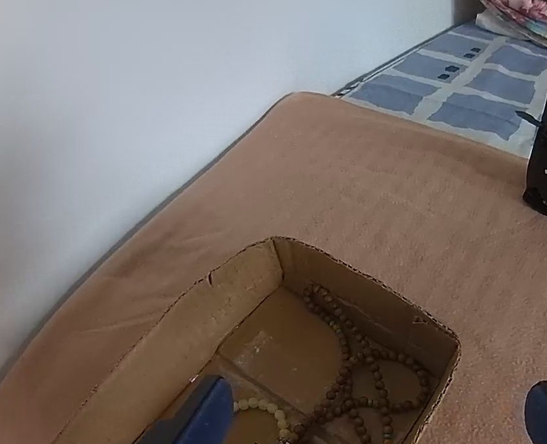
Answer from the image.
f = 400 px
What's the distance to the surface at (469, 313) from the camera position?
Depth: 29.5 centimetres.
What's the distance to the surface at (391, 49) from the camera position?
Depth: 75.0 centimetres.
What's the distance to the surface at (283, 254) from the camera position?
Depth: 31.6 centimetres.
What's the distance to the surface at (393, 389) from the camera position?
Depth: 25.7 centimetres.
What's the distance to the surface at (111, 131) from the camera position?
Depth: 39.3 centimetres.
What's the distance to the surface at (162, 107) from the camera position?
Depth: 43.2 centimetres.
